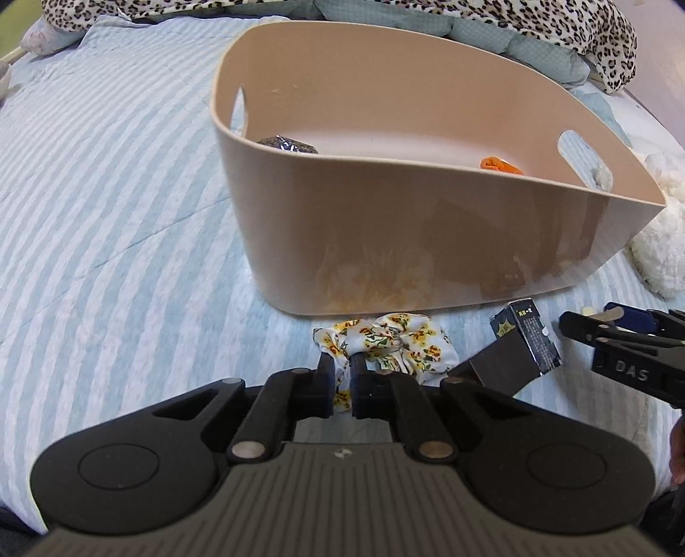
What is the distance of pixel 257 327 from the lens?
173 mm

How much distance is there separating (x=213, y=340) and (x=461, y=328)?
0.495 ft

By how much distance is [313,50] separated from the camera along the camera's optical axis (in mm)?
206

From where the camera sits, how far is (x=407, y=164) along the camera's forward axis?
3.28 inches

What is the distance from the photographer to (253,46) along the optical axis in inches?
6.70

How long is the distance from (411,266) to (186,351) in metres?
0.13

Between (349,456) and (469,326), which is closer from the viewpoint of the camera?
(349,456)

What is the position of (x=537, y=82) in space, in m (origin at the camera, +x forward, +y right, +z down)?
(0.233, 0.196, -0.199)

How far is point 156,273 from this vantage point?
0.581 feet

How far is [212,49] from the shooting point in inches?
14.71

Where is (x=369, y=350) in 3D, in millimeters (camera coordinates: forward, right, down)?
(145, 12, 33)

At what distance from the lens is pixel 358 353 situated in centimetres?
14.2

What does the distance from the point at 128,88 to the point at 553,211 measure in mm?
460

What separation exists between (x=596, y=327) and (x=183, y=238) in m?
0.28

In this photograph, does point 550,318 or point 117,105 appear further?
point 117,105

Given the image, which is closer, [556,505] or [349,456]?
[556,505]

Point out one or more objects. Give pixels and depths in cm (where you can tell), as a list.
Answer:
- beige plastic basket (428, 239): 11.8 cm
- floral scrunchie (397, 342): 15.6 cm
- foil packet (287, 143)
- small dark printed box (530, 340): 16.9 cm

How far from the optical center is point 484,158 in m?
0.30
